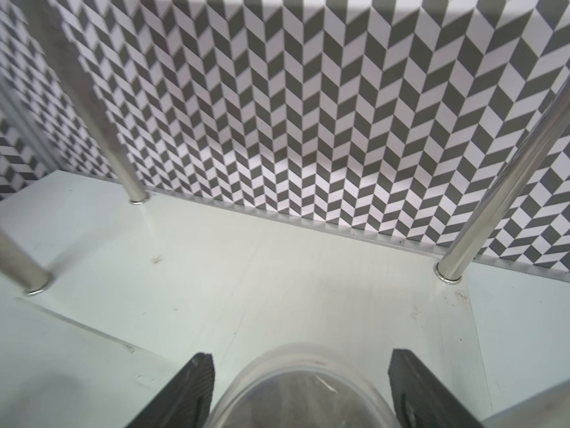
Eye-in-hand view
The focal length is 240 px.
**Question:** So is the chrome leg at 446,274 further from the camera than 59 cm, would you say?
**Answer:** No

**Question:** Depth order question: does the surface at 133,199 come after the surface at 512,327 going away from the camera?
**Answer:** Yes

**Question:** is the surface at 290,189 more distant from the lens than the surface at 449,295
**Answer:** Yes

**Question:** Find the distance between the surface at 447,235 and the chrome leg at 446,274. Measure in centimetres.
**Answer:** It comes to 12.9 cm.

**Question:** Distance of the surface at 193,62 from the lens (centimetres)?
**Answer:** 33.9 cm or so.

**Question:** What's the range from the camera to the surface at 447,235 (centimetres)?
**Answer:** It's 37.5 cm away.

